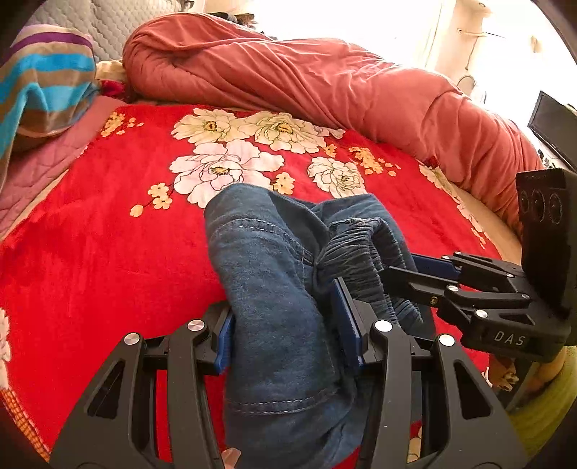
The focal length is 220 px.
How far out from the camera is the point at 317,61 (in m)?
0.45

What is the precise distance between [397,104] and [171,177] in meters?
0.53

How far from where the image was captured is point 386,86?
43.5cm

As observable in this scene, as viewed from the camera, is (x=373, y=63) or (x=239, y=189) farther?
(x=373, y=63)

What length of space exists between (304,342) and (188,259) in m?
0.14

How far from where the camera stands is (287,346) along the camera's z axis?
3.52 inches

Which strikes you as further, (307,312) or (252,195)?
(252,195)

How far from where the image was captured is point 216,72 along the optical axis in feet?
1.40

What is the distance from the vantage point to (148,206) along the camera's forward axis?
22.0 centimetres

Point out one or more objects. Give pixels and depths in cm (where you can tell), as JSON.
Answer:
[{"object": "red floral blanket", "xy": [109, 253], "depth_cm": 16.9}, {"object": "rolled salmon-red quilt", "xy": [325, 79], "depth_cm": 43.1}, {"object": "dark screen", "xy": [555, 126]}]

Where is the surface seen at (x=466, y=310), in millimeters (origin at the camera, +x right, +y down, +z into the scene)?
(93, 41, 82)

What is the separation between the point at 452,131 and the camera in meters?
0.46

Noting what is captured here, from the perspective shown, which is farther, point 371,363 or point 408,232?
point 408,232

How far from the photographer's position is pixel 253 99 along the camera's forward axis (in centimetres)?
46.4

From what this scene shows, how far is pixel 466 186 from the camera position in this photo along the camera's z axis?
0.52m

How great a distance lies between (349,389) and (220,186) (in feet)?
0.83

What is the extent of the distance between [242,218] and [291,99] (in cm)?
43.1

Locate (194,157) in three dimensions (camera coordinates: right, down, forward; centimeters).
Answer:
(-14.0, -11.1, 30.0)
